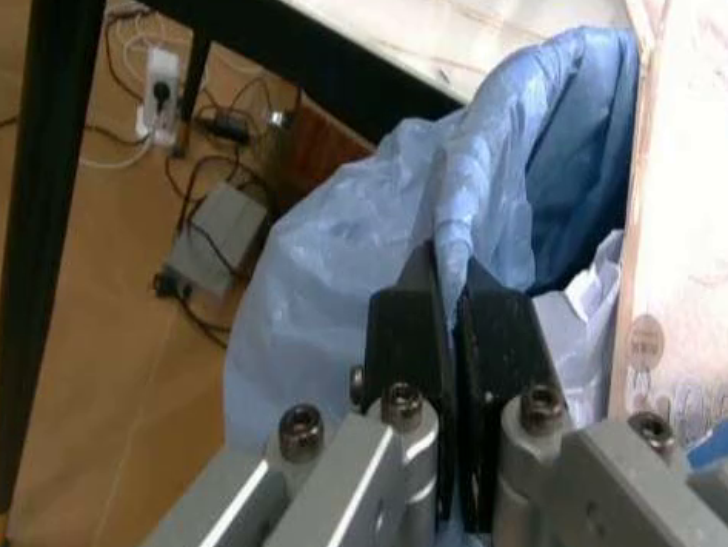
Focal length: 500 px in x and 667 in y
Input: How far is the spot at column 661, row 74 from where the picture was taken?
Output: 14.9 cm.
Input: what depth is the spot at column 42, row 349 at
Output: 56.4 cm.
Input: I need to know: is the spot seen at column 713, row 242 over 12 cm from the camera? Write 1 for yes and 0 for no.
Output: 1
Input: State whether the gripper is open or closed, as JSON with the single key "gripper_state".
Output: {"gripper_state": "closed"}
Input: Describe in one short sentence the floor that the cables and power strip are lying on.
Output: They are lying on a plain tan-brown floor.
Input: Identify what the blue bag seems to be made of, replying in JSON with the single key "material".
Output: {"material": "thin plastic"}
